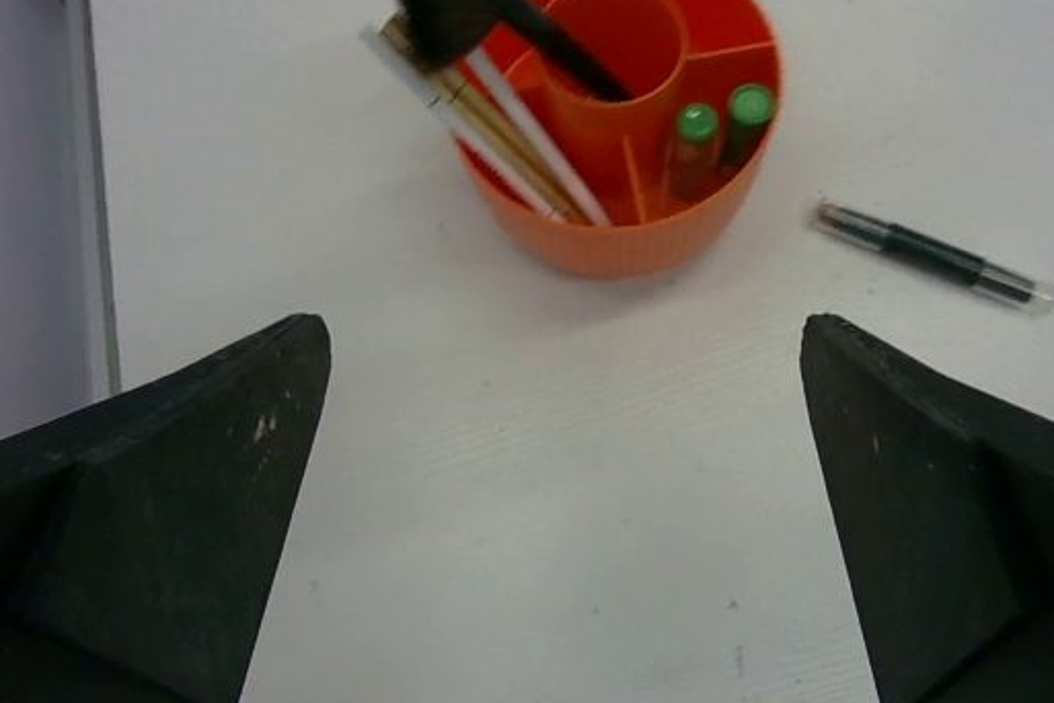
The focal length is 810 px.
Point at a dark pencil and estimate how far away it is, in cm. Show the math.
Position in the image: (937, 255)
Opposite edges: (814, 209), (1052, 305)
Span in pixels = sqrt((1052 - 814)^2 + (305 - 209)^2) = 257 px
Physical span ≈ 12.7 cm
Distance = focal length * physical span / span in pixels = 810 * 12.7 / 257 = 40.0 cm
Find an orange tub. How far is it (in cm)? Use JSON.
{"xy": [619, 231], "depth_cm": 32.4}
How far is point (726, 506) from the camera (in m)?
0.375
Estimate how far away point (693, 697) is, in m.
0.349
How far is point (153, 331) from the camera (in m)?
0.419
